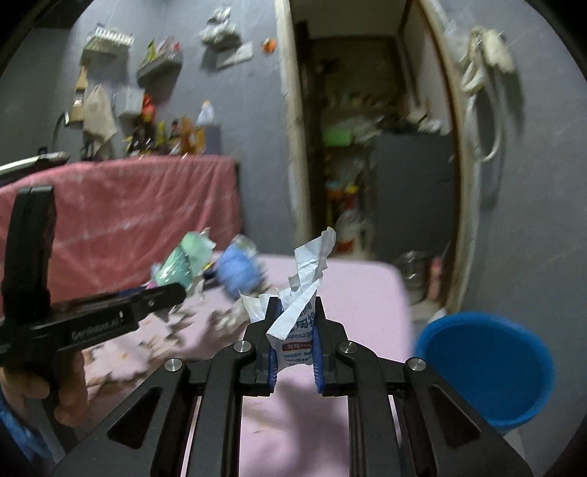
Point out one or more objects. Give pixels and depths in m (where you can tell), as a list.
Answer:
- green wrapper [183, 264]: 0.186 m
- crumpled white plastic wrapper [301, 294]
- blue bin [484, 367]

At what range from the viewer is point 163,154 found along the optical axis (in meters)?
0.777

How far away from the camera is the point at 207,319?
0.273 m

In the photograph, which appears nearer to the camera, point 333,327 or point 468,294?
point 333,327

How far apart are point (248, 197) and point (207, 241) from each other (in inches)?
27.81

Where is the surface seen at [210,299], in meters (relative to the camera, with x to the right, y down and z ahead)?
(-0.126, 0.085, 0.328)

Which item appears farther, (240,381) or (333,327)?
(333,327)

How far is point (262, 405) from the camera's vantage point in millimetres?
149

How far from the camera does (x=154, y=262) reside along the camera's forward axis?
44.4cm

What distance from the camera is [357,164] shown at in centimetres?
183.0

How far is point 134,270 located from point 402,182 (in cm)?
119.5

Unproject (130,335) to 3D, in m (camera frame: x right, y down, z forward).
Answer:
(-0.213, 0.120, 0.224)

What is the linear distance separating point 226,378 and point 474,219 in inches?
39.01

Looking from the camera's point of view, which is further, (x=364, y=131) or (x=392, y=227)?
(x=364, y=131)

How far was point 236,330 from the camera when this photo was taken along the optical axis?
24.7 cm

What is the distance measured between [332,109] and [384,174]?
1.120 meters

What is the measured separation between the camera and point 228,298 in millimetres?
329

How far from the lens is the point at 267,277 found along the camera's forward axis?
0.394 m
